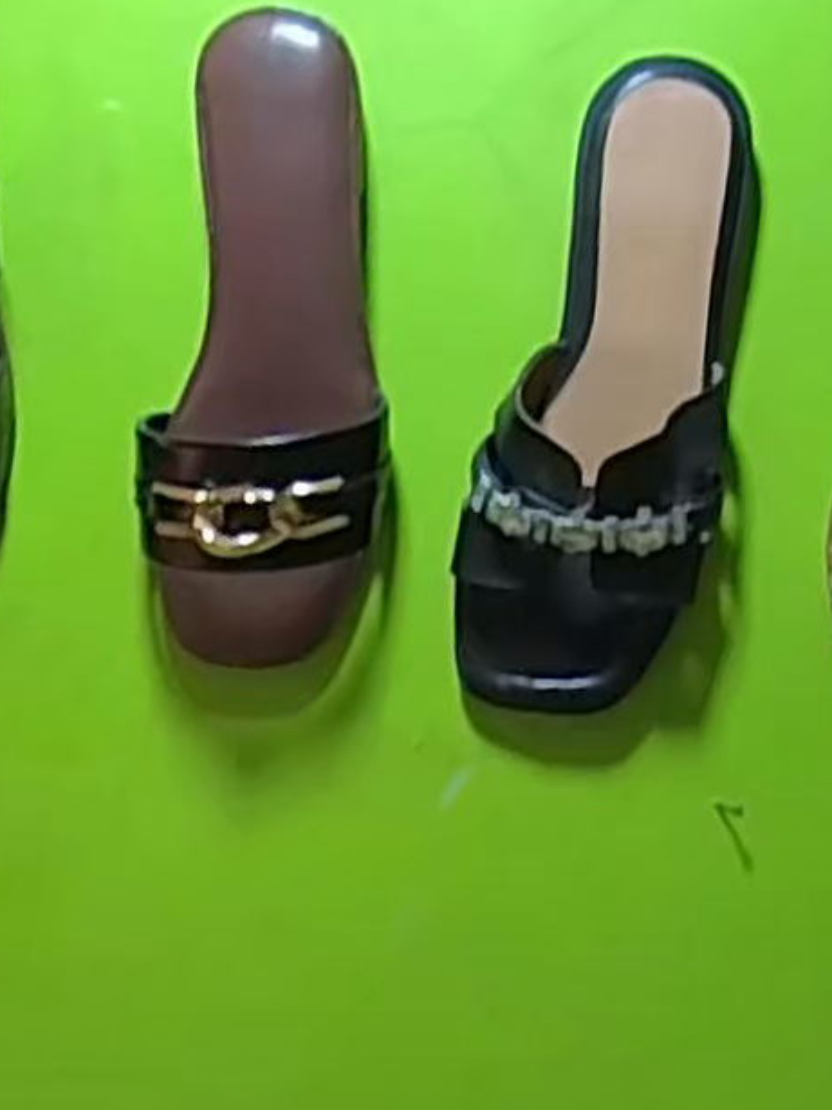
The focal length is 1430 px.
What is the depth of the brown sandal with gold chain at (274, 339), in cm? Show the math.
Edges: (266, 7), (266, 667)
Actual size ~ 25.2 cm
Size in pixels = 667 - 7 = 660 px
Depth = focal length * actual size / size in pixels = 1430 * 25.2 / 660 = 54.6 cm
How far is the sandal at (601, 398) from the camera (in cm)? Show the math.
Edges: (688, 60), (547, 712)
Actual size ~ 25.6 cm
Size in pixels = sqrt((688 - 547)**2 + (712 - 60)**2) = 667 px
Depth = focal length * actual size / size in pixels = 1430 * 25.6 / 667 = 54.9 cm
